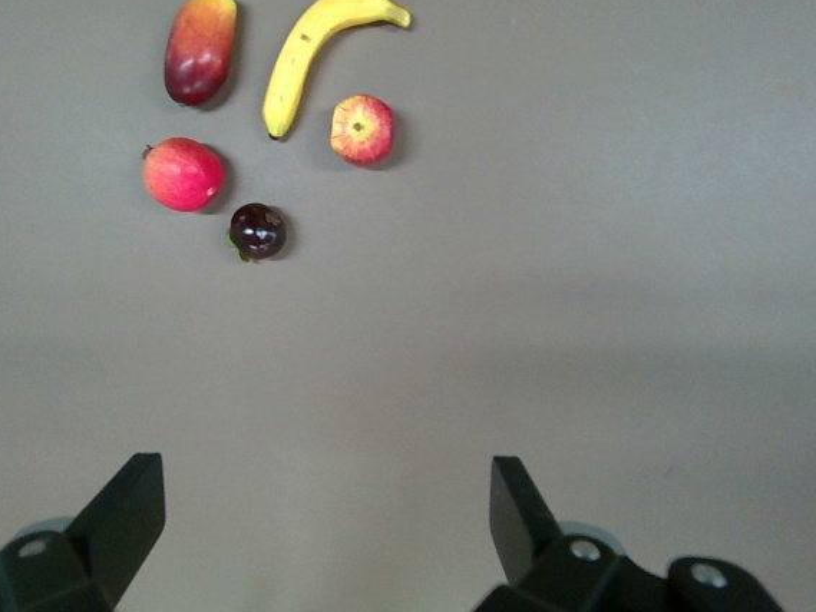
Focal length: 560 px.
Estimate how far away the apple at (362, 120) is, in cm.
54.4
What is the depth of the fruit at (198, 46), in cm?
54.2
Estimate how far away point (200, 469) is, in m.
0.668
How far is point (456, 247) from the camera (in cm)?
61.6
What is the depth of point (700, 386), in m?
0.610
